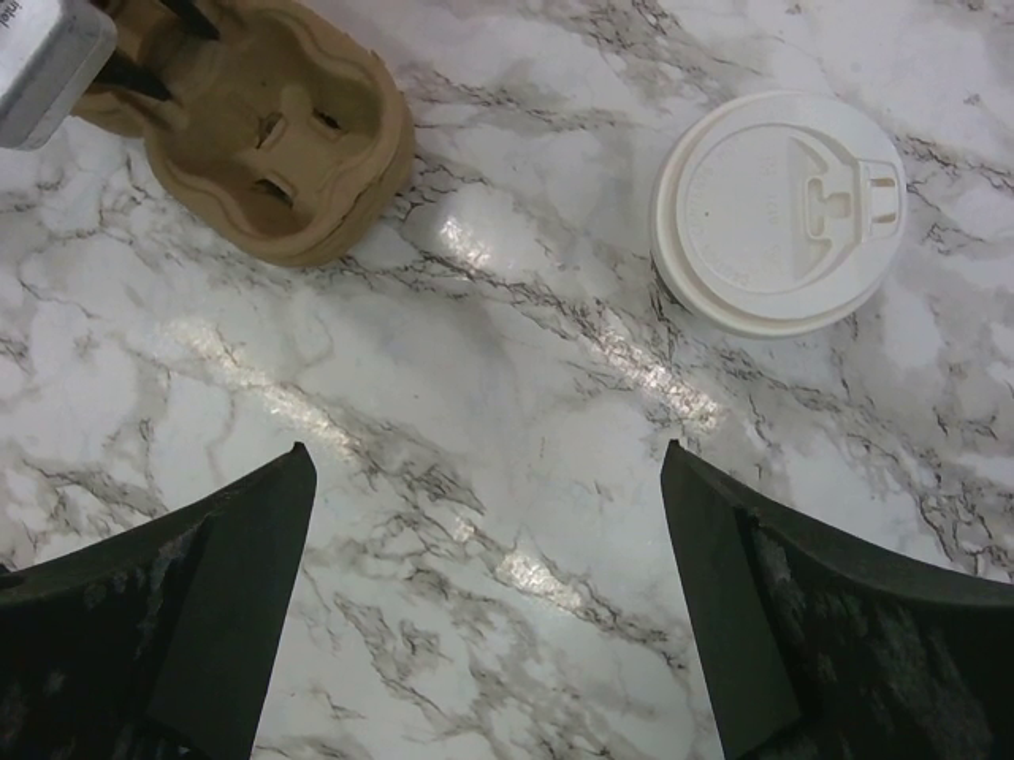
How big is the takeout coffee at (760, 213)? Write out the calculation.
Actual size ≈ 8.5 cm
Edge pixels: (651, 213), (907, 213)
Apparent size = 907 − 651 = 256 px
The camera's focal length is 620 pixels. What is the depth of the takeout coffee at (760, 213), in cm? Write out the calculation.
Depth = focal length × actual size ÷ apparent size = 620 × 8.5 ÷ 256 = 20.6 cm
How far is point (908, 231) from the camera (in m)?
0.324
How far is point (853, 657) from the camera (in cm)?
6.7
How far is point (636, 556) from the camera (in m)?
0.343
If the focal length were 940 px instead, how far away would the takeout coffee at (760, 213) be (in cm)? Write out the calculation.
Depth = focal length × actual size ÷ apparent size = 940 × 8.5 ÷ 256 = 31.2 cm
